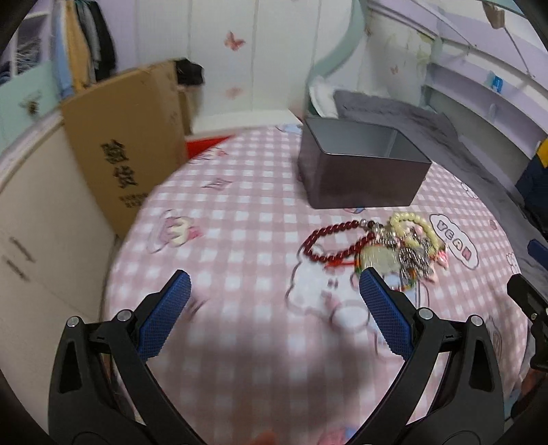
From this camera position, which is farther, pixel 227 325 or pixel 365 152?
pixel 365 152

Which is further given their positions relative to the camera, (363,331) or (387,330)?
(363,331)

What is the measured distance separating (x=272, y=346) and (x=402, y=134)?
0.952ft

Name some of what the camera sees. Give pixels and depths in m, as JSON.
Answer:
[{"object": "open tin", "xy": [360, 168], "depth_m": 0.187}]

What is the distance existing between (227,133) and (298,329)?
1111 millimetres

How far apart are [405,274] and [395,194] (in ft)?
0.318

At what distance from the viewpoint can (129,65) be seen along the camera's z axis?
80.1cm

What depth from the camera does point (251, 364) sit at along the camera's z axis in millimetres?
113

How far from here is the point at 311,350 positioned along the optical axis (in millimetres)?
121

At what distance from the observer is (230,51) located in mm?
997

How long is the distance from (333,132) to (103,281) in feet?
3.691

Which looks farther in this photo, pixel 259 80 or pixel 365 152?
pixel 259 80

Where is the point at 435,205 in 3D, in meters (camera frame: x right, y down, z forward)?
(0.227, -0.008, 0.240)

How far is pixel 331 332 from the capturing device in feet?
0.428

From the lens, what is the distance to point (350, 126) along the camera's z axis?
250mm

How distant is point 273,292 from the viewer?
6.03 inches

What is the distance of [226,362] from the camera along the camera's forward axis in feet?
0.366

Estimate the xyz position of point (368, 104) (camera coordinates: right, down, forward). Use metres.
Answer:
(0.567, -0.647, 1.085)
